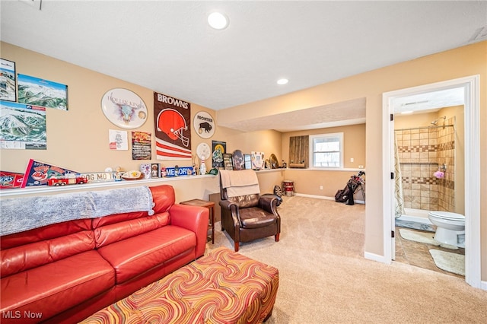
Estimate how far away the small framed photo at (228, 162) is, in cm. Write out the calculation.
Opposite edges: (227, 153), (229, 170)
Actual span ~ 38.8 cm
Span in pixels = sqrt((229 - 227)**2 + (170 - 153)**2) = 17 px
Focal length ~ 170 px
Distance = focal length * actual span / span in pixels = 170 * 38.8 / 17 = 388.0 cm
